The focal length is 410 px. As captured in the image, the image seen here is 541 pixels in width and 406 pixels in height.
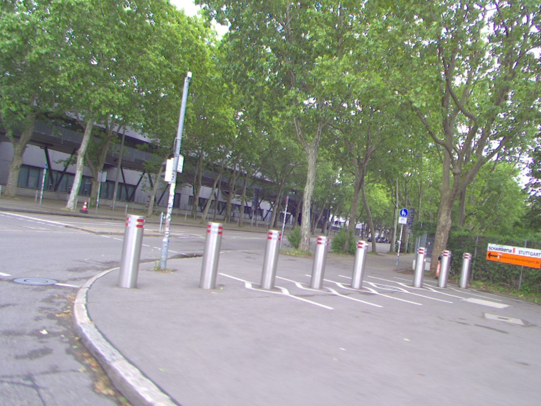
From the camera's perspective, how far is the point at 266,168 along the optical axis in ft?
208

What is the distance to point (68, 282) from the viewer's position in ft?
27.0

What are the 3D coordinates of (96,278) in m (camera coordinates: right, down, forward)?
(-3.51, 1.50, 8.88)

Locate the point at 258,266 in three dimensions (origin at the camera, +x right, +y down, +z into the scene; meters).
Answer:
(-0.38, 2.07, 14.10)

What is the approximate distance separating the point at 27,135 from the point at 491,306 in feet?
119

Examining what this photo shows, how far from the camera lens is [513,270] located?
52.3 ft

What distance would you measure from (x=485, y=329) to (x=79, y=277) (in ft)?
26.7

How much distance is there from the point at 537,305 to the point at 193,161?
46.4 meters

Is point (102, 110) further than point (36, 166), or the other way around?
point (36, 166)

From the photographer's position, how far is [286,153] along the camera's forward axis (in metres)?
48.2

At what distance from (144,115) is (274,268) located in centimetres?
2620

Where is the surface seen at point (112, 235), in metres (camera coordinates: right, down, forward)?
(-6.71, 1.38, 18.80)

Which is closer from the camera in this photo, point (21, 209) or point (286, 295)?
point (286, 295)

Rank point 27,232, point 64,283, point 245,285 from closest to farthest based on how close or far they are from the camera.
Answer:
1. point 64,283
2. point 245,285
3. point 27,232

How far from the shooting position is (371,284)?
1229cm

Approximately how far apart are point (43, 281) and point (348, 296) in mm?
6207

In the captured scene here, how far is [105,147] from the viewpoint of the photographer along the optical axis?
4195cm

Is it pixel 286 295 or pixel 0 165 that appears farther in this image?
pixel 0 165

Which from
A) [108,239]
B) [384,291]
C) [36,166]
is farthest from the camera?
[36,166]

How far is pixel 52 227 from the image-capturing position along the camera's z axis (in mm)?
18034

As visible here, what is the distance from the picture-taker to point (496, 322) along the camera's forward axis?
818 cm

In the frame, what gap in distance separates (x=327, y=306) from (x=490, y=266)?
1251cm

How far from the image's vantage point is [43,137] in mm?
43393
